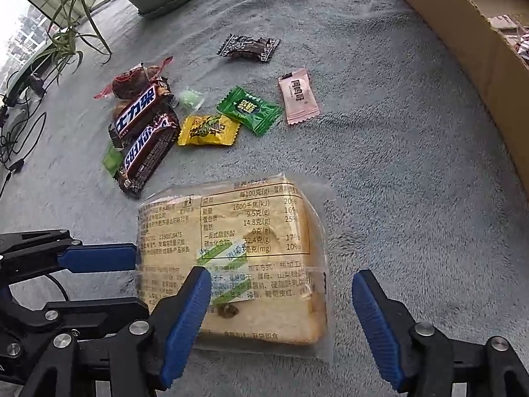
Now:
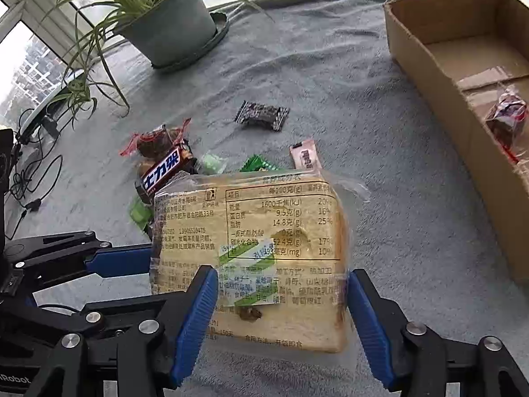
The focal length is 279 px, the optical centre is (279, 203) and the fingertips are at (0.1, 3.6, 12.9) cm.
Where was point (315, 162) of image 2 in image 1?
[307, 92]
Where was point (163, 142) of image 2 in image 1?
[140, 81]
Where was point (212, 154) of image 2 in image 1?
[191, 89]
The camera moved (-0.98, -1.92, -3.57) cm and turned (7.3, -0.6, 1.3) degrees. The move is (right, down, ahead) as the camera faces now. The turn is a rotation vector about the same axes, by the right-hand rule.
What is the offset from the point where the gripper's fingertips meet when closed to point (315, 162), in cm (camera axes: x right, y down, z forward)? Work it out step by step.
Match in image 1: (307, 92)
Lens distortion: too large to triangulate
Depth ≈ 21.9 cm
Right of the camera = (x − centre x) × depth / focal length = (315 − 279) × 21.9 / 279 = 2.8 cm
Down from the camera = (y − centre y) × depth / focal length = (162 − 203) × 21.9 / 279 = -3.2 cm
From the fingertips = (right, down, depth) − fingertips = (2.8, -3.2, 21.9) − (0.1, 3.6, 12.9) = (2.7, -6.8, 9.0) cm
Between the fingers? no
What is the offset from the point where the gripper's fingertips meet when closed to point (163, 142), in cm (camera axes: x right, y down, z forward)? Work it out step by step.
Match in image 1: (140, 81)
Lens distortion: too large to triangulate
Depth ≈ 27.2 cm
Right of the camera ≈ -12.2 cm
Down from the camera ≈ -6.4 cm
From the fingertips = (right, down, depth) − fingertips = (-12.2, -6.4, 27.2) − (0.1, 3.6, 12.9) = (-12.3, -10.0, 14.3) cm
Between the fingers? no
